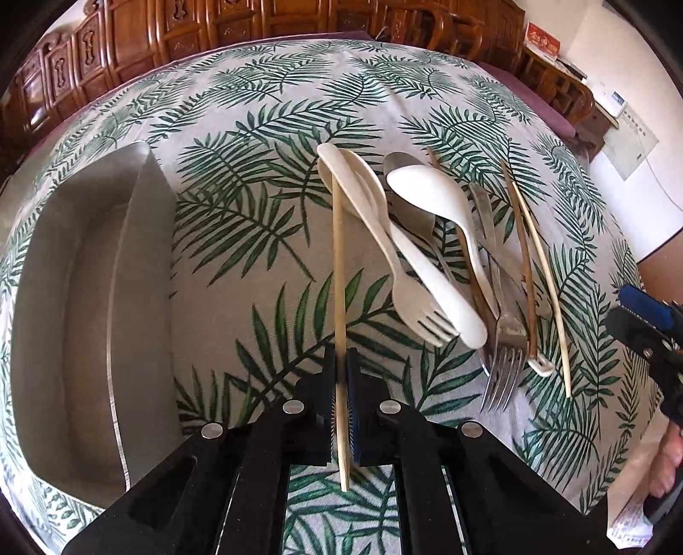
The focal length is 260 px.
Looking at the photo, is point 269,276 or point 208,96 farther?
point 208,96

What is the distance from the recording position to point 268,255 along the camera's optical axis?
5.89 inches

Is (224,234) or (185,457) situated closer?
(185,457)

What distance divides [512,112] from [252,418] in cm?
51.2

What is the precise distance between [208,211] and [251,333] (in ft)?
0.303

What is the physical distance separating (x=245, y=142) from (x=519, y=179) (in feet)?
0.873

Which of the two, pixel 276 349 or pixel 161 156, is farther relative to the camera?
pixel 161 156

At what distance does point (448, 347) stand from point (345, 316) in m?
0.062

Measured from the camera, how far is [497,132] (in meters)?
0.243

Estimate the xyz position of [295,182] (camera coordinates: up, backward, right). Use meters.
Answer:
(0.077, -0.173, -0.033)

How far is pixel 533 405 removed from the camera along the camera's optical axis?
126 millimetres

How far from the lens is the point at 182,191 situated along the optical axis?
165 mm

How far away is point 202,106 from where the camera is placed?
0.216 m

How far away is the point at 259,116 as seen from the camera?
206 mm

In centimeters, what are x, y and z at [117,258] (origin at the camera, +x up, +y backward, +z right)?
(1.4, -8.2, -9.7)

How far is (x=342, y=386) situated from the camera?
112 mm

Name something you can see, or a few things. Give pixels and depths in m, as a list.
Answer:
- cream plastic fork (410, 295): 0.145 m
- pale chopstick (338, 273): 0.143 m
- white spoon (431, 197): 0.143 m
- metal tray (128, 273): 0.091 m
- metal fork (504, 354): 0.123 m

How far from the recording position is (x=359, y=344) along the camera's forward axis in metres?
0.135
